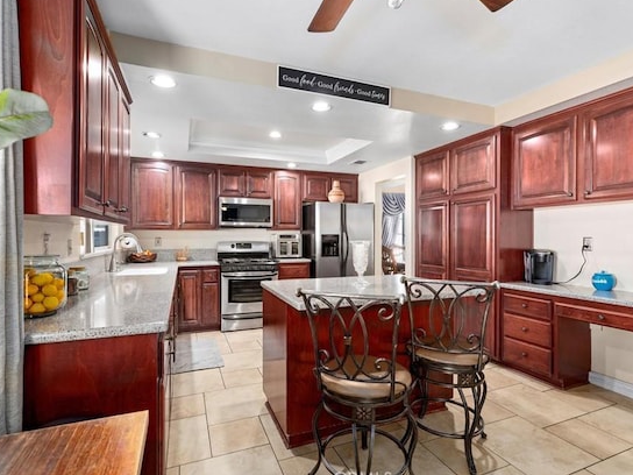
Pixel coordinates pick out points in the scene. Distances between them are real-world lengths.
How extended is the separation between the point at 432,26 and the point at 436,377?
2.26m

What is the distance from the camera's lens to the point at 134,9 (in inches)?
71.5

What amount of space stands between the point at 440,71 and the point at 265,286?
80.6 inches

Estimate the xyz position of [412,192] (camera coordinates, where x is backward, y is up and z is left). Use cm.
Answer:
(-441, 59, -127)

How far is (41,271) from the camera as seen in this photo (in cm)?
147

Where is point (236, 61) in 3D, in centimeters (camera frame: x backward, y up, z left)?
(-230, 121, 55)

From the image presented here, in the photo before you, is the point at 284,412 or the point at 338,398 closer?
the point at 338,398

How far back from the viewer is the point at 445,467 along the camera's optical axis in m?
1.81

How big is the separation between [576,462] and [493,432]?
42 cm

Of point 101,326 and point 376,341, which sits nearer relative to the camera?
point 101,326

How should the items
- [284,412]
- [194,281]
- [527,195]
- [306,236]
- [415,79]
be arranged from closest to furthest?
[284,412] < [415,79] < [527,195] < [194,281] < [306,236]

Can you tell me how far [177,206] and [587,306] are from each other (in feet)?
15.1

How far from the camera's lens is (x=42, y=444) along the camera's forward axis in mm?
830

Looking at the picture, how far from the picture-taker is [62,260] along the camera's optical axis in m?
2.31

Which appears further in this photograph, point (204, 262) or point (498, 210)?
point (204, 262)

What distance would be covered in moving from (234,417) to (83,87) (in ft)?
6.99

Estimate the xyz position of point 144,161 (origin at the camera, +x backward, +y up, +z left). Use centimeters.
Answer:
(-450, 102, 231)

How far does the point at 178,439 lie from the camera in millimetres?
2069

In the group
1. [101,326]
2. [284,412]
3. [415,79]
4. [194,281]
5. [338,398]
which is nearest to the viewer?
[101,326]

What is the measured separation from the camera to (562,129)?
280cm

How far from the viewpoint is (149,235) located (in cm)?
478

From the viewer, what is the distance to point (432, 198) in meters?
4.10

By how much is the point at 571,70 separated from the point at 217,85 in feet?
8.60
